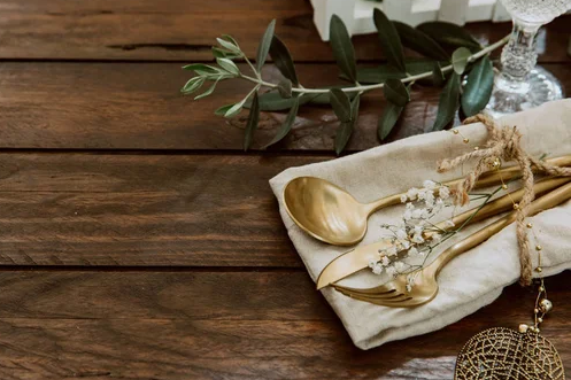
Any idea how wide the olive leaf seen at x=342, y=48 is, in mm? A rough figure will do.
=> 16 mm
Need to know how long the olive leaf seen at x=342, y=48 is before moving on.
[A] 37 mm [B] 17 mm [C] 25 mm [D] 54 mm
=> D
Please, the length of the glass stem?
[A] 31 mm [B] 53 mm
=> B
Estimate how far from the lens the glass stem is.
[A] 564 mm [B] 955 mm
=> B
